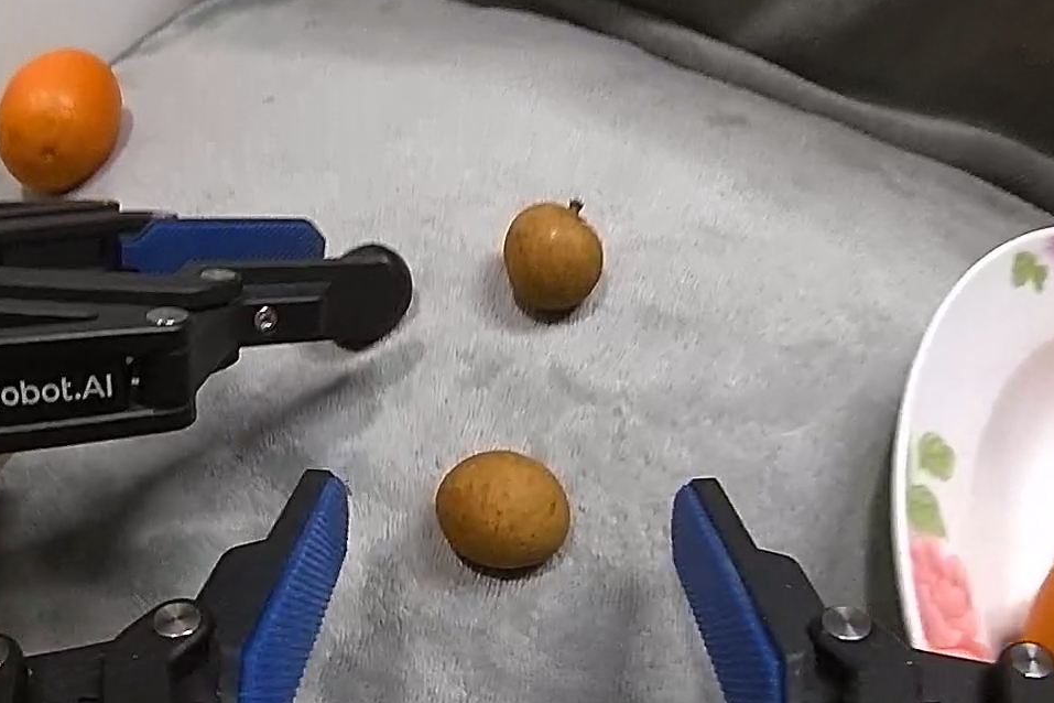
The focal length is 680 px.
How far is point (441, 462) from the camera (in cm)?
15.8
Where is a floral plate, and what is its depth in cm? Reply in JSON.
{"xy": [997, 467], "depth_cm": 12.3}
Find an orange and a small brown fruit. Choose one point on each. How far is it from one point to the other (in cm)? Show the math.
Orange: at (61, 99), depth ≈ 24.1 cm
Small brown fruit: at (501, 503), depth ≈ 13.0 cm
Gap in the image plane ≈ 23.4 cm
Depth gap = 24.1 − 13.0 = 11.1 cm
Distance = √(gap in the image plane² + depth gap²) = √(23.4² + 11.1²) = 25.9 cm
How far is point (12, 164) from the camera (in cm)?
24.2
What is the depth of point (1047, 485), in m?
0.124
